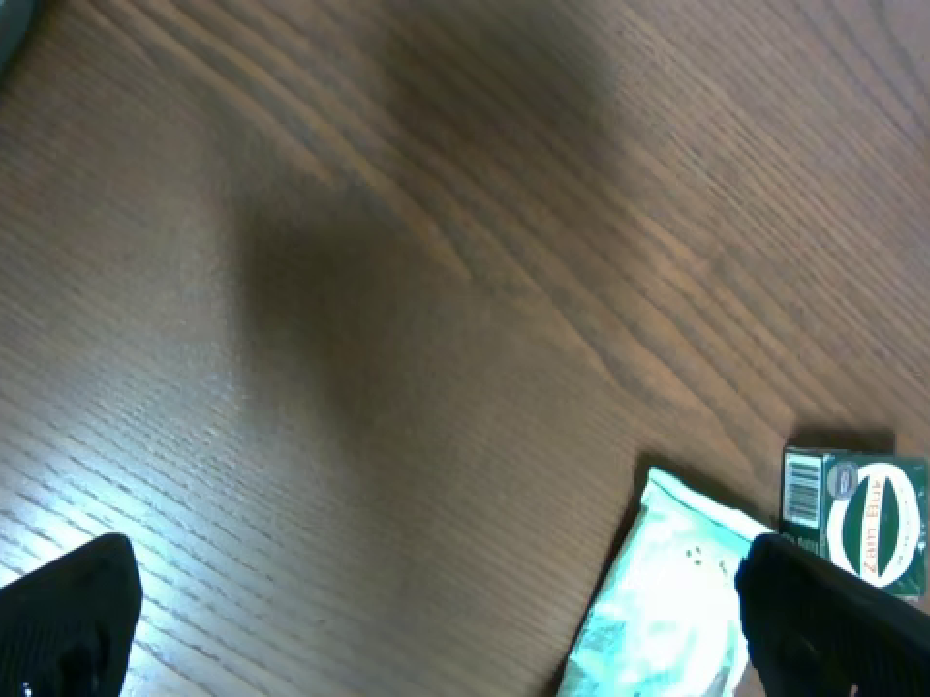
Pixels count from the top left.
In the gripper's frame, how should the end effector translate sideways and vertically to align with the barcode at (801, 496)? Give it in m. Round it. In the end effector's frame, pointing the fingers straight at the barcode at (801, 496) calls for a shift of 0.17 meters to the right and 0.11 meters down.
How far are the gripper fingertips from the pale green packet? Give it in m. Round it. The fingertips are 0.19 meters from the pale green packet.
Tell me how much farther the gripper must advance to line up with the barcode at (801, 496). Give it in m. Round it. Around 0.15 meters forward.
